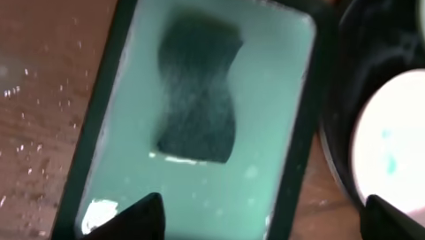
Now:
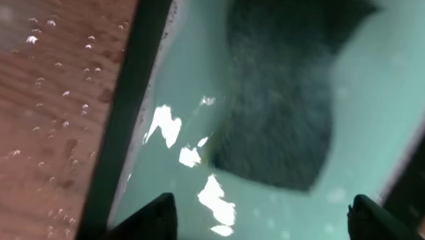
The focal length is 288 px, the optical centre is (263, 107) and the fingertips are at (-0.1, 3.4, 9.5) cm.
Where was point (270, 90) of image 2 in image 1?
[189, 94]
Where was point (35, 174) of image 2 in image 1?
[12, 192]
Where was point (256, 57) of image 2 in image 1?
[178, 76]
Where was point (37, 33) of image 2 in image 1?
[24, 82]
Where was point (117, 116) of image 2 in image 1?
[86, 132]
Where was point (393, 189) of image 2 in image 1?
[286, 158]
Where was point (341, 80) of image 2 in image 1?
[234, 89]
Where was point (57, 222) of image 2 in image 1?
[27, 236]
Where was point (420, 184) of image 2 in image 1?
[300, 148]
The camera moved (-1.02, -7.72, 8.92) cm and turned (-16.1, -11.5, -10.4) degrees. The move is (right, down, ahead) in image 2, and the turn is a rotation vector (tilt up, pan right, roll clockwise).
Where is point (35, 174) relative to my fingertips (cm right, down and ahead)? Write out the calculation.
Match in image 1: (12, 192)
Lens distortion: small
Corrected for the turn = (12, 192) rotated by (16.1, 11.5, 10.4) degrees = (101, 69)
Disparity in y = 69 - 174 = -105 px
Pixels from centre = 69 - 107 = -38 px
Depth = (focal length × move down - pixels from centre × move ahead) / disparity = (288 × (-7.72) - (-38) × 8.92) / (-105) = (-2223.36 - (-338.96)) / (-105) = -1884.4 / (-105) = 17.9 cm
Right of the camera ≈ -14.4 cm
Down from the camera ≈ 4.2 cm
From the fingertips = (right, down, depth) - fingertips = (-14.4, 4.2, 17.9) - (-0.1, 3.4, 9.5) = (-14.3, 0.8, 8.4) cm
Between the fingers? no
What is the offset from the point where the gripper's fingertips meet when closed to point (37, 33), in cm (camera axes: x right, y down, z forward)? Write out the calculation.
Match in image 1: (24, 82)
Lens distortion: small
Corrected for the turn = (24, 82) rotated by (16.1, 11.5, 10.4) degrees = (109, -31)
Disparity in x = 109 - 37 = 72 px
Pixels from centre = 109 - 263 = -154 px
Depth = (focal length × move right - pixels from centre × move ahead) / disparity = (288 × (-1.02) - (-154) × 8.92) / 72 = (-293.76 - (-1373.68)) / 72 = 1079.92 / 72 = 15.0 cm
Right of the camera = (x - centre x) × depth / focal length = (37 - 263) × 15.0 / 288 = -11.8 cm
Down from the camera = (y - centre y) × depth / focal length = (33 - 107) × 15.0 / 288 = -3.9 cm
From the fingertips = (right, down, depth) - fingertips = (-11.8, -3.9, 15.0) - (-0.1, 3.4, 9.5) = (-11.7, -7.3, 5.5) cm
Between the fingers? no
